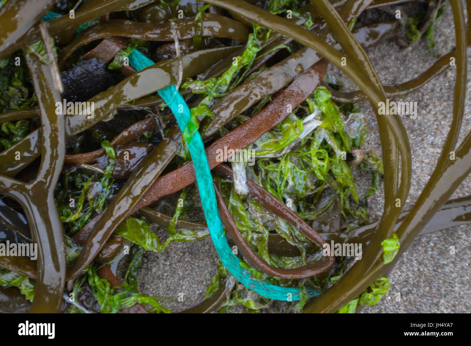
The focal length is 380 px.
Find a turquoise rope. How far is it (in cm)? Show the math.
Location: (210, 193)
Edges: (136, 49), (270, 298)
Size in pixels = √((270 − 136)² + (298 − 49)²) = 283 px
Physical size ≈ 22.0 cm
Depth = focal length × physical size ÷ size in pixels = 380 × 22.0 ÷ 283 = 29.5 cm
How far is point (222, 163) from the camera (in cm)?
30.4
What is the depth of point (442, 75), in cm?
34.2
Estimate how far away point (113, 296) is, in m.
0.310
